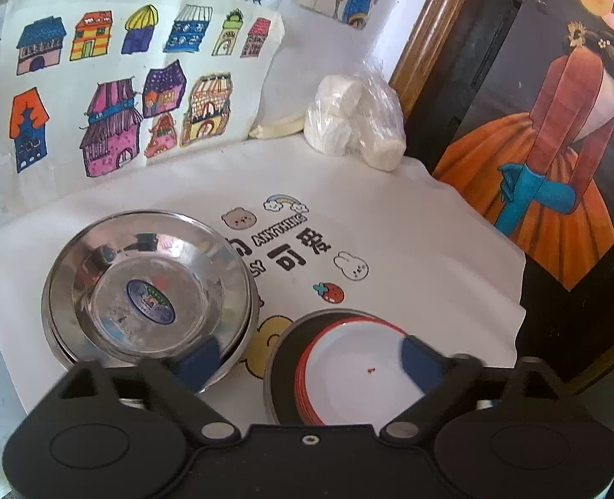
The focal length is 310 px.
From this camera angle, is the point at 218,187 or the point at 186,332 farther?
the point at 218,187

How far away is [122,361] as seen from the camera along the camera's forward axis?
0.167 meters

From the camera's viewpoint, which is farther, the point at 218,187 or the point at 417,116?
the point at 417,116

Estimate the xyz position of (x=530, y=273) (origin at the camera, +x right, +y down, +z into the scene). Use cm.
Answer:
(69.9, 6.8, 80.6)

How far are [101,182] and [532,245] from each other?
1.030 meters

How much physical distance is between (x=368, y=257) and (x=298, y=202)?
0.376 feet

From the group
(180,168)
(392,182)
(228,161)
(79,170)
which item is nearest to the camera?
(79,170)

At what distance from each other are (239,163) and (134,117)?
0.540 feet

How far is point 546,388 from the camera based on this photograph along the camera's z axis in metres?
0.064

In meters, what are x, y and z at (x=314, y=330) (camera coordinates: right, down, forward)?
(0.005, 0.052, 0.197)

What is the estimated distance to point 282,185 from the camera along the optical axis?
42.0cm

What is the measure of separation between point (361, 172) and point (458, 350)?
1.145 ft

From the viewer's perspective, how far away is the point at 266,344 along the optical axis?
239 millimetres

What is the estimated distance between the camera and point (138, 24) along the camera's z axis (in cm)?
21.6

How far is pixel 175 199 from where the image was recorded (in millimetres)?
325

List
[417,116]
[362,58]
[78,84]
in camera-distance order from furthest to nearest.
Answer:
[417,116] > [362,58] > [78,84]

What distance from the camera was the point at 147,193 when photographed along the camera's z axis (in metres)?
0.314

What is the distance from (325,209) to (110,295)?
0.283 meters

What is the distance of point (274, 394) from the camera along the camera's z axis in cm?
16.2

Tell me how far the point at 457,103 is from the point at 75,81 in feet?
2.866

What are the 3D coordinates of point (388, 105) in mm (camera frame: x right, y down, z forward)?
(136, -244, 484)

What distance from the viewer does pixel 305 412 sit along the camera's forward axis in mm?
156

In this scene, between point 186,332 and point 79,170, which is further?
point 79,170
